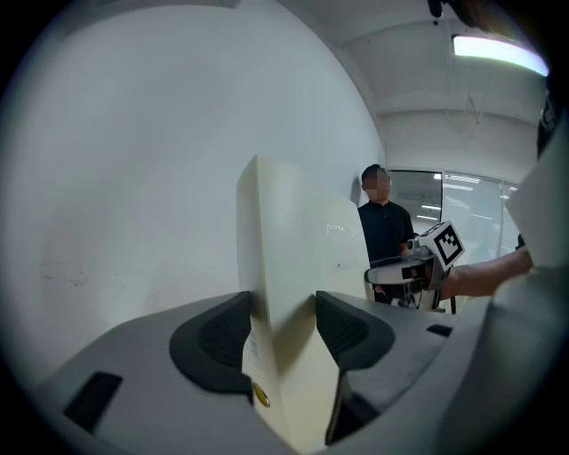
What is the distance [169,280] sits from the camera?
284 mm

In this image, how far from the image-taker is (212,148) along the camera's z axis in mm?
310

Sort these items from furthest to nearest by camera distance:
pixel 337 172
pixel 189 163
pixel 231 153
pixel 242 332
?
pixel 337 172 > pixel 231 153 > pixel 189 163 > pixel 242 332

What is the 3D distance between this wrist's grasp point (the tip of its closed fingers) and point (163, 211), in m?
0.349

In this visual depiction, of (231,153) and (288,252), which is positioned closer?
(288,252)

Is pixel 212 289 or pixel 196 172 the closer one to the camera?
pixel 196 172

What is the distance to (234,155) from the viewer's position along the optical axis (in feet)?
1.162

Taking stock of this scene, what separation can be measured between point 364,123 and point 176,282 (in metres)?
1.756

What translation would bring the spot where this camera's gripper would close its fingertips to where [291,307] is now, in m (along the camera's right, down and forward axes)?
(-0.003, 0.008, -0.015)

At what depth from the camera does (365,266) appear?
0.591 feet

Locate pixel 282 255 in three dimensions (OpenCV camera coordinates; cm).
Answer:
(-0.2, 2.2, 10.0)

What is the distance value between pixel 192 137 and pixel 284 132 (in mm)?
326

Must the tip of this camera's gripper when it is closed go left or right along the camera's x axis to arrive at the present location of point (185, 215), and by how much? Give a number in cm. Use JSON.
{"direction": "left", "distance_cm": 26.2}

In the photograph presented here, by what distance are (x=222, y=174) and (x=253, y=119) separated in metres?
0.218

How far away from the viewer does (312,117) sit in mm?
538

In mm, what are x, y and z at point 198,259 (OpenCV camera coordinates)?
(-242, 91, 337)

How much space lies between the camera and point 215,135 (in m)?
0.305

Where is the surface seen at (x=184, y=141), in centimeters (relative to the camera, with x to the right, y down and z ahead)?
(-25.1, -21.5, 25.7)

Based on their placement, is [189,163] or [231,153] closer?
[189,163]

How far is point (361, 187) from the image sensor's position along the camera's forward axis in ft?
3.550

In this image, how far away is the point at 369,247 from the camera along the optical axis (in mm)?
831

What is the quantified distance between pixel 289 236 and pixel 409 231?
1.105 m

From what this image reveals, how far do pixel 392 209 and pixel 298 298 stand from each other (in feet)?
3.469

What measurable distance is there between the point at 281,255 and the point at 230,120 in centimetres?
43.1

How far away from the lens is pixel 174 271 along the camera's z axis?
0.294m

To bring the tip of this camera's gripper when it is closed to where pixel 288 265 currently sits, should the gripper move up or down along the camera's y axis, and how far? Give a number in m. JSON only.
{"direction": "up", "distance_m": 0.024}

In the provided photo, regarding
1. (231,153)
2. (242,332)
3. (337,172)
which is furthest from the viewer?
(337,172)
